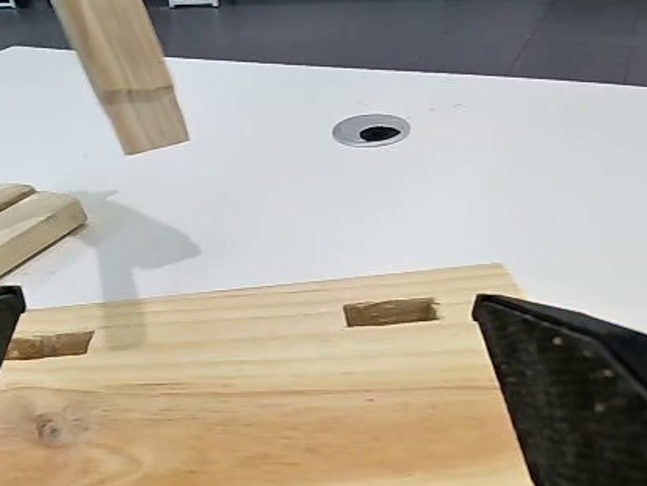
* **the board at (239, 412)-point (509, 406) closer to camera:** Point (509, 406)
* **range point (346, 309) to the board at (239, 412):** 6.4cm
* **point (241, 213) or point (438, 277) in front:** Point (438, 277)
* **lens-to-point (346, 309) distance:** 19.5cm
